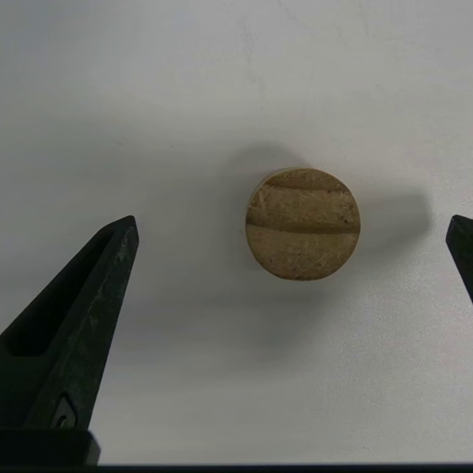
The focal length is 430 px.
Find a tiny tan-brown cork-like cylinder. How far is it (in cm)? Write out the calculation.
Pixel: (302, 214)
Edge pixels: (246, 224), (359, 224)
Span in pixels = 359 - 246 = 113 px
True span ≈ 3.2 cm
Distance = focal length · true span / span in pixels = 430 · 3.2 / 113 = 12.2 cm
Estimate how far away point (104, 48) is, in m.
0.133
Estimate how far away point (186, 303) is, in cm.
14.8
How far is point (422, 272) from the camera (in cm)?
14.6
